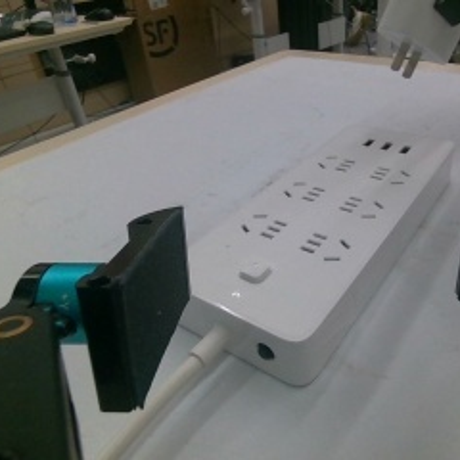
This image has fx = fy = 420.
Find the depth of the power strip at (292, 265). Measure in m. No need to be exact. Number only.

0.20

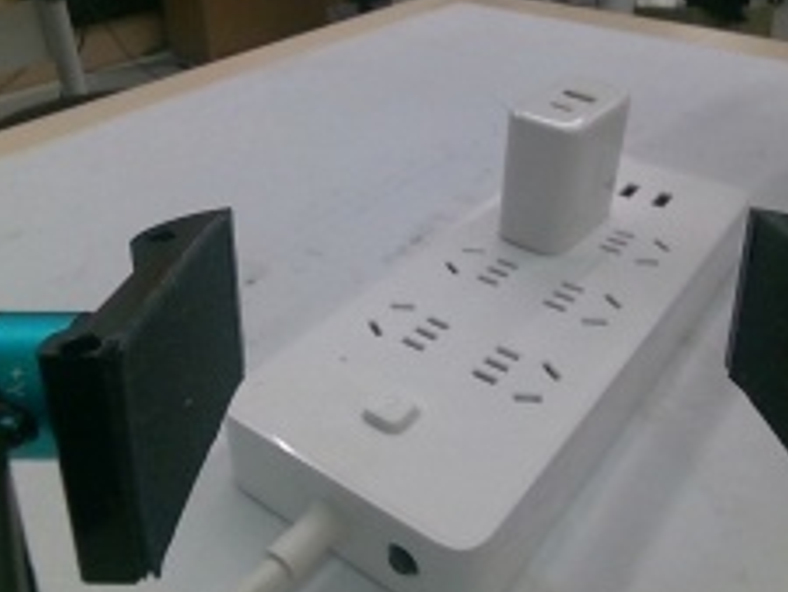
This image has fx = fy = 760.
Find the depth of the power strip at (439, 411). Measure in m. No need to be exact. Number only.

0.21

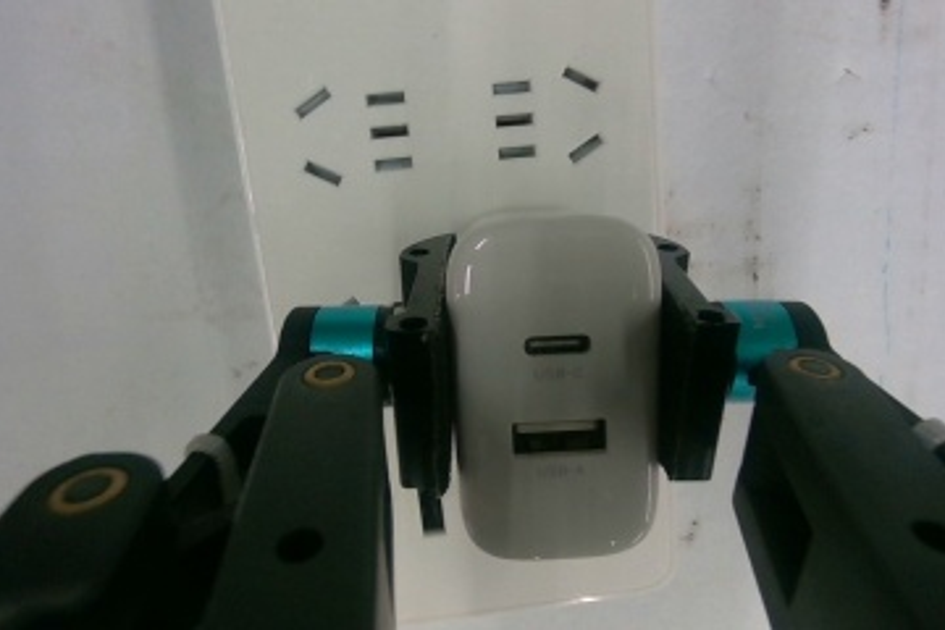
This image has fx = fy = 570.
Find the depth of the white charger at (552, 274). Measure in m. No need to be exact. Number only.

0.08

